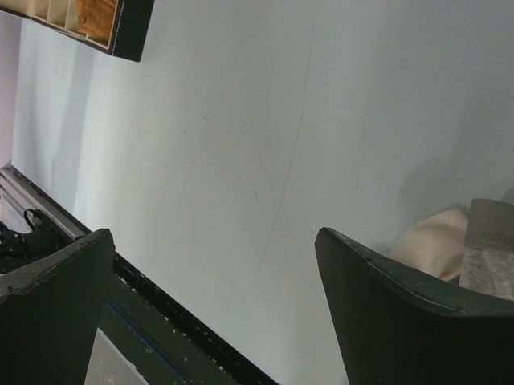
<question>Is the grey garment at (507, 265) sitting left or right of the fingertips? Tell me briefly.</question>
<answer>The grey garment at (507, 265)? right.</answer>
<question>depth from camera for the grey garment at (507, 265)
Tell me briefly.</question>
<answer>Roughly 19.1 centimeters.</answer>
